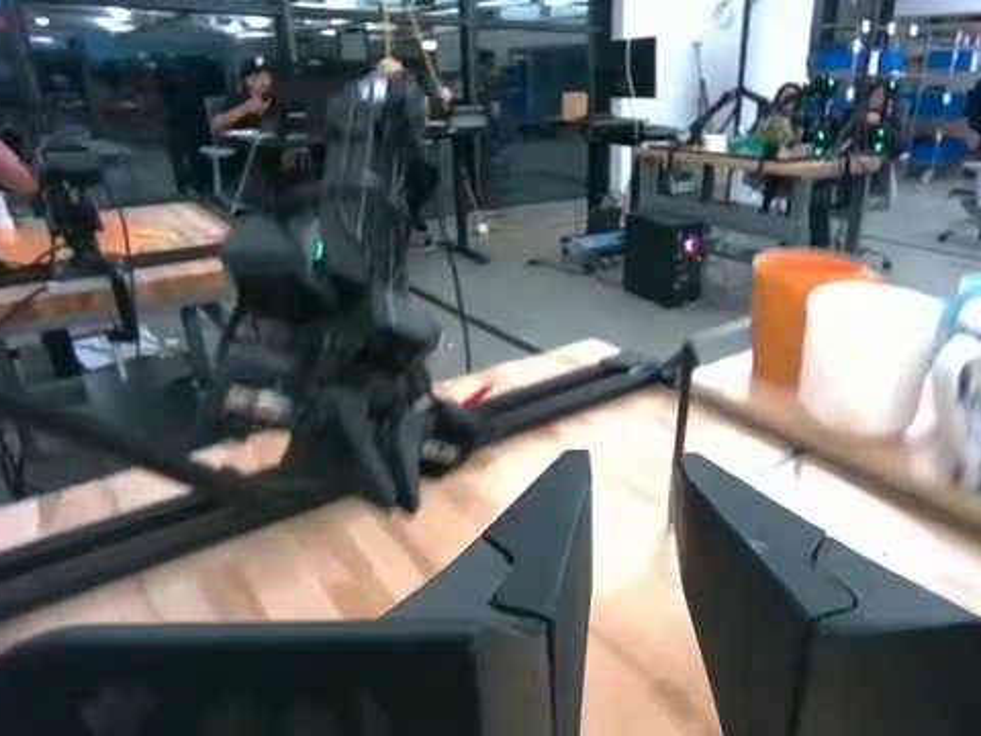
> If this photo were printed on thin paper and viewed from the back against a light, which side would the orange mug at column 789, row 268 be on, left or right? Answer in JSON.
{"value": "left"}
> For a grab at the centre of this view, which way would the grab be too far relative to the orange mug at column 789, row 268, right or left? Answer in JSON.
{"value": "left"}
